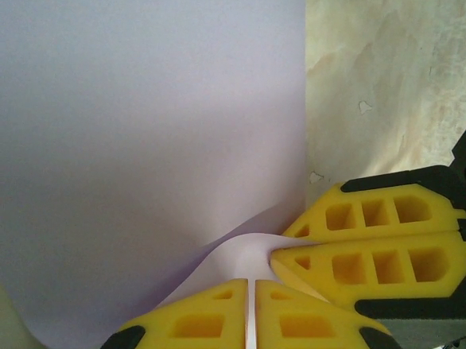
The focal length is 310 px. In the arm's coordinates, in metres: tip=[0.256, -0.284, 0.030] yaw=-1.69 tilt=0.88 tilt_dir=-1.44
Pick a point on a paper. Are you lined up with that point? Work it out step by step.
Paper: at (153, 128)
Going straight down, the gripper lands at: (226, 281)
Gap right in the image ≈ -0.019 m
Gap up in the image ≈ 0.050 m
Image right, in the arm's axes = (cos(yaw), sin(yaw)) = (cos(-1.69), sin(-1.69)) = (-0.119, -0.993)
Image up, in the arm's axes = (-sin(yaw), cos(yaw)) = (0.993, -0.119)
Move = gap right × image right + gap up × image up = -0.019 × (-0.119, -0.993) + 0.050 × (0.993, -0.119) = (0.052, 0.013) m
Target = tip + move = (0.256, -0.284) + (0.052, 0.013) = (0.308, -0.271) m
Distance to move = √(0.052² + 0.013²) = 0.054 m
Lined up (within 0.02 m)? 0.054 ≥ 0.02, so no
